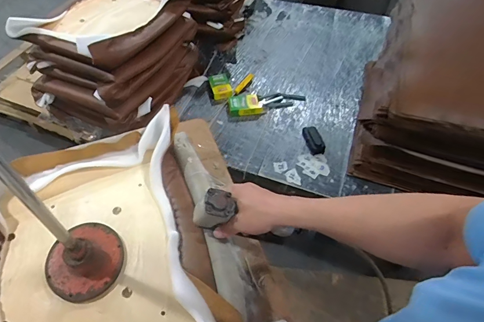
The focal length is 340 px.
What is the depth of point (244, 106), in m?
1.30
